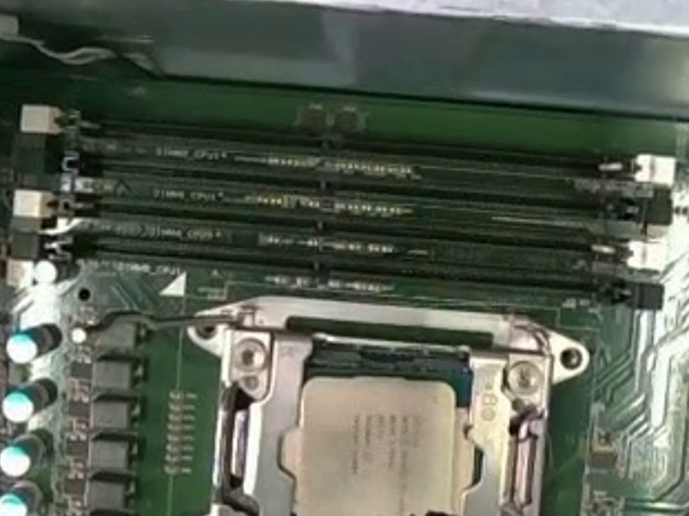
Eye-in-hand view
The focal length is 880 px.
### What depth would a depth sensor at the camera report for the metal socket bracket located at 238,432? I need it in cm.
22.5 cm

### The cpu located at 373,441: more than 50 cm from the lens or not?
no

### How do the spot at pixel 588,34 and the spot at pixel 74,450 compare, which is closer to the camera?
the spot at pixel 588,34

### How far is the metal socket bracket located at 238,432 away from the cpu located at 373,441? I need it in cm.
3.4 cm

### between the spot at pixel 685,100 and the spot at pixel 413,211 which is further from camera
the spot at pixel 413,211

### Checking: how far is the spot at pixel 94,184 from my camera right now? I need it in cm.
22.3 cm

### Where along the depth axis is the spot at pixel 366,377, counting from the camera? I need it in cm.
22.0 cm

